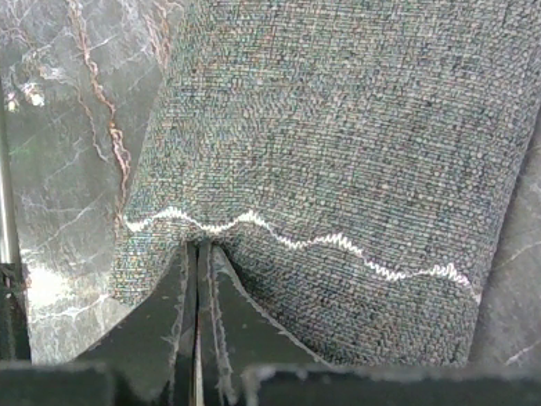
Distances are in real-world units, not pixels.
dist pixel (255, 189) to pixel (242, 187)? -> 0.3 centimeters
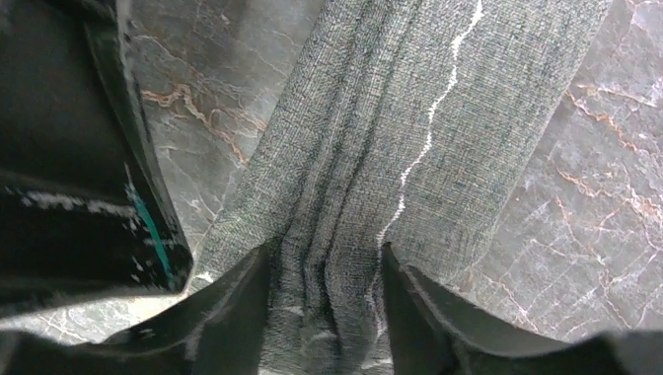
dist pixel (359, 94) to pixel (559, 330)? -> 13.8 centimeters
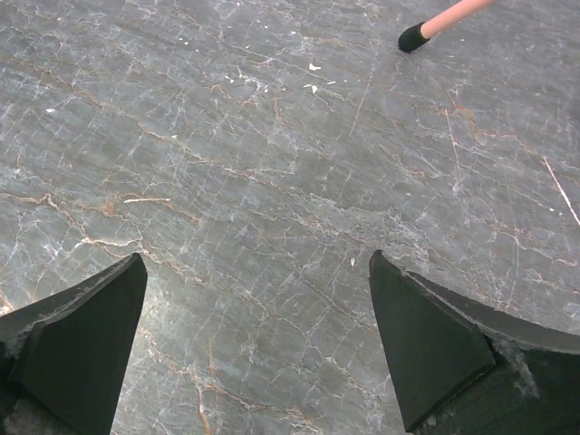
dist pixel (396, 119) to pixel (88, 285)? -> 29.7 centimeters
